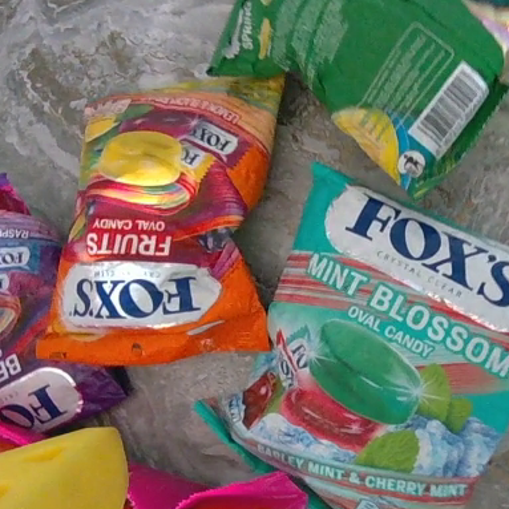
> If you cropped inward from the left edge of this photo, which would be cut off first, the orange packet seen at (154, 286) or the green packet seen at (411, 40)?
The orange packet.
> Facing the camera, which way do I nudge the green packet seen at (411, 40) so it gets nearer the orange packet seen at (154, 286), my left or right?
Right.
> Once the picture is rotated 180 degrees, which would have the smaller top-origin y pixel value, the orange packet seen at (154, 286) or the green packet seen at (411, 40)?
The orange packet.
